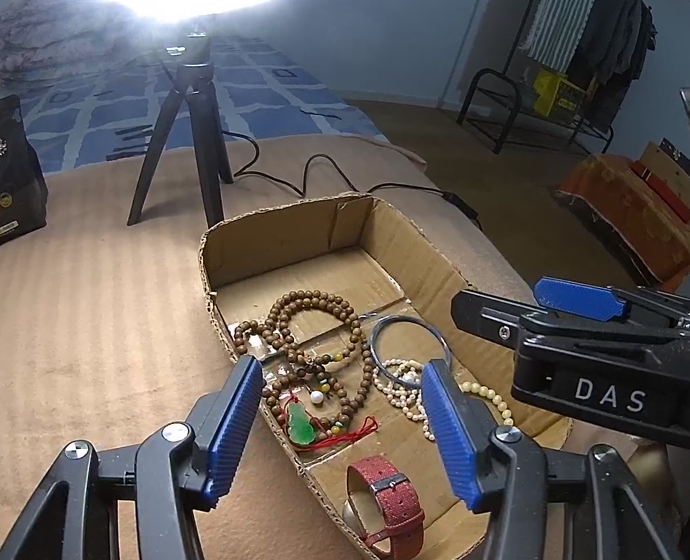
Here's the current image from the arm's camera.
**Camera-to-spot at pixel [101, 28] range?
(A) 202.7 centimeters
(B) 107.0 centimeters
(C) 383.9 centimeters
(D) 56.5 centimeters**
(D)

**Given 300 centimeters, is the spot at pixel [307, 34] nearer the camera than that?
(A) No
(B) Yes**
(B)

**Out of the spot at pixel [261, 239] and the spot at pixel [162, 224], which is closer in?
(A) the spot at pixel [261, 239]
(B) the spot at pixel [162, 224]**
(A)

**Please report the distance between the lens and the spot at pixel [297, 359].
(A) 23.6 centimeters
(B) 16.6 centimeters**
(A)

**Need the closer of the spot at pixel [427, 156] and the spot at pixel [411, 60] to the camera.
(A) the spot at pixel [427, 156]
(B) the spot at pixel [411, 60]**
(A)

